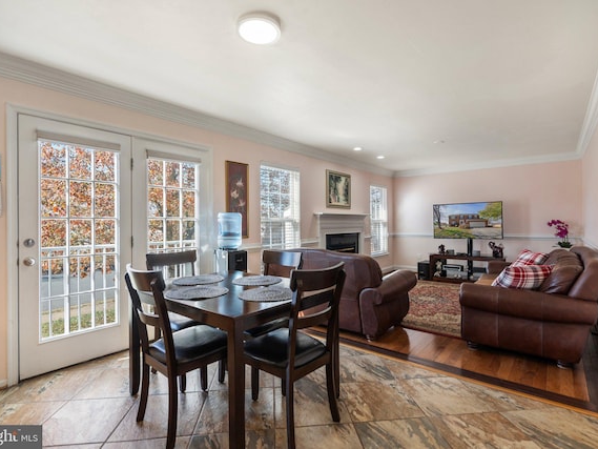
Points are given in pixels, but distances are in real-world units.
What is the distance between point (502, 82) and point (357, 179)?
3.68m

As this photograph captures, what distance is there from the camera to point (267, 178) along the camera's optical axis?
446cm

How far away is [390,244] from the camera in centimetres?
741

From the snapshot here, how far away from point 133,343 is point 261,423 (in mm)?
1001

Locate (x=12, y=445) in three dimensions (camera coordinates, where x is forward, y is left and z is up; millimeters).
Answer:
(1748, 1576, -1214)

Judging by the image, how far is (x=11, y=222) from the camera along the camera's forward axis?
2.35 metres

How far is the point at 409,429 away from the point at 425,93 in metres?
2.75

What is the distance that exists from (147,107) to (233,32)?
1533mm

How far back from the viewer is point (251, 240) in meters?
4.14

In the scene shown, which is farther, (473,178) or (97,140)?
(473,178)

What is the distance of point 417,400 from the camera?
6.73 ft

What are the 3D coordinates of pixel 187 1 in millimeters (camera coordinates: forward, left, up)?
(1739, 615, 1235)

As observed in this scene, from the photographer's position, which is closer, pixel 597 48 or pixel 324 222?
pixel 597 48

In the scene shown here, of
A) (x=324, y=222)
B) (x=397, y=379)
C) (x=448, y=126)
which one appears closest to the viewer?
(x=397, y=379)

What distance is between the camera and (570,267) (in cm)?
247

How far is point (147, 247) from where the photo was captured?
3.12 m

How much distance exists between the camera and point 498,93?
9.57ft

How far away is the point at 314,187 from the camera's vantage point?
5.25 meters

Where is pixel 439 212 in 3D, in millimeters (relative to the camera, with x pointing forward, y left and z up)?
(6430, -2948, 241)

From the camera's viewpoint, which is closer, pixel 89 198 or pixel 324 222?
pixel 89 198

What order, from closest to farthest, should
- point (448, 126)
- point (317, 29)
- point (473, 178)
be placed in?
1. point (317, 29)
2. point (448, 126)
3. point (473, 178)

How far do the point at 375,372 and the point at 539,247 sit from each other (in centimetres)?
520

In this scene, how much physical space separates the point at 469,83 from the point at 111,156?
130 inches
